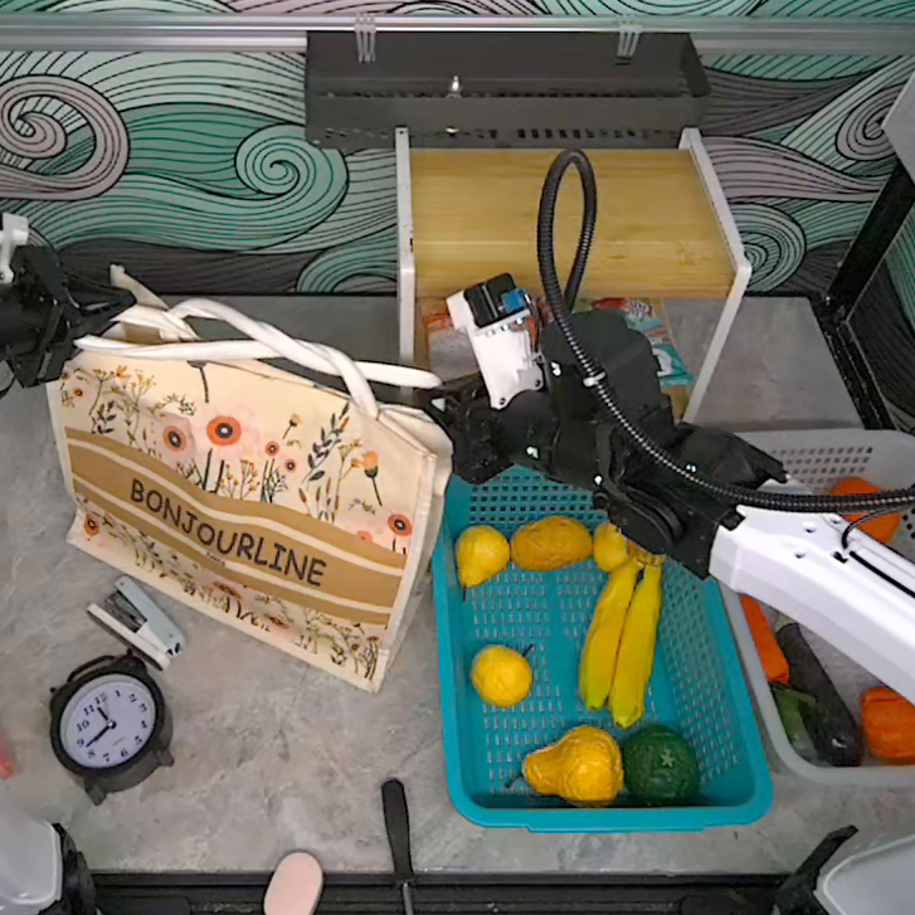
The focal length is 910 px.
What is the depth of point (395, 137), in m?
0.881
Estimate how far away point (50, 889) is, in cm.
63.2
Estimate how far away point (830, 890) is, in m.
0.632
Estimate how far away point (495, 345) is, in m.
0.670
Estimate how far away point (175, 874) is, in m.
0.799
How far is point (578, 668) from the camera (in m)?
0.878
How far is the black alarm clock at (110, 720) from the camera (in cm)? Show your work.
True span ≈ 10.8 cm
Opposite edges: (56, 744), (165, 695)
Span in the image = √((165 - 56)² + (744 - 695)²) = 120 px
Depth = focal length · true span / span in the image = 910 · 10.8 / 120 = 81.9 cm
